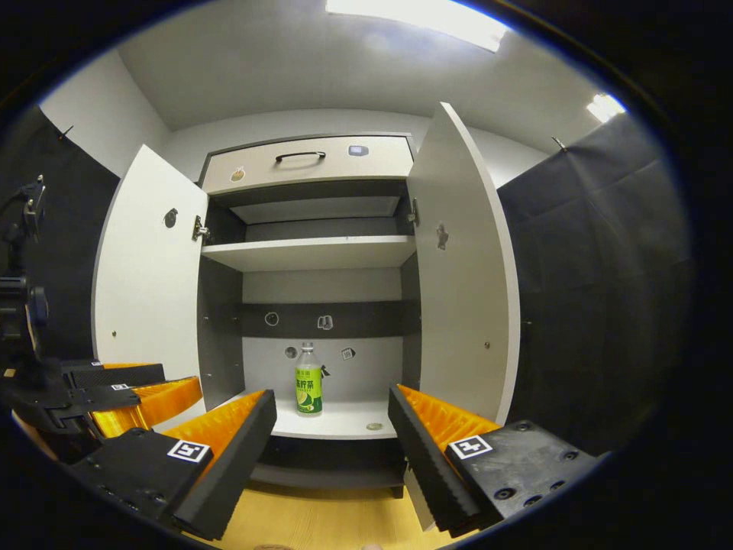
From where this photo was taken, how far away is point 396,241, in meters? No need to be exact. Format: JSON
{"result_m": 0.48}

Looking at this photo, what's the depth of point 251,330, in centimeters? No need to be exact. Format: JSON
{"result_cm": 64}

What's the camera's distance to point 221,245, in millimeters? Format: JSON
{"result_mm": 454}

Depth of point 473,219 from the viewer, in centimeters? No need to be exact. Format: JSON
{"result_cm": 25}

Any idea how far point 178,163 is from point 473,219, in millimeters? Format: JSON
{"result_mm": 2189}

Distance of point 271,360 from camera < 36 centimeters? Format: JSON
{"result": false}

